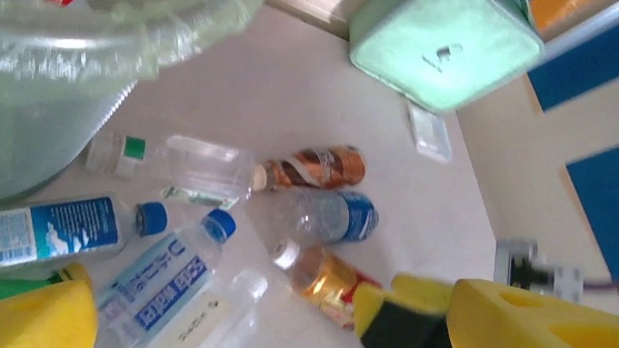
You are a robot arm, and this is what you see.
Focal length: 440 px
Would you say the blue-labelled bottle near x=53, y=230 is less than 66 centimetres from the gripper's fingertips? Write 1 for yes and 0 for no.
1
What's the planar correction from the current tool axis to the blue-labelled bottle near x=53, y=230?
16.4 centimetres left, 13.5 centimetres down
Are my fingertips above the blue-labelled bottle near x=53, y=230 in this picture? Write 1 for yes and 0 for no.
0
